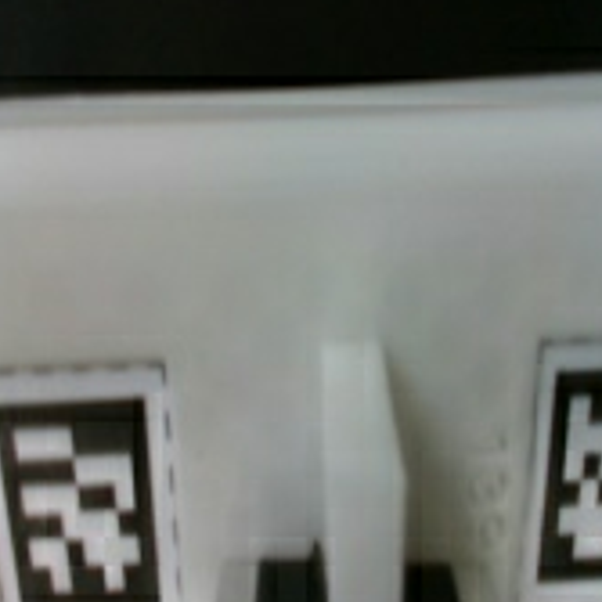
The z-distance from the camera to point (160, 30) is 0.12 m.
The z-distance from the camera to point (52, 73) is 0.12 m.
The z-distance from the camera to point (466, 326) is 0.07 m.
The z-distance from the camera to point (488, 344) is 0.07 m.
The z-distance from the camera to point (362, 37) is 0.12 m.
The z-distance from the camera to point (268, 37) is 0.12 m.
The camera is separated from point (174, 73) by 0.12 m.
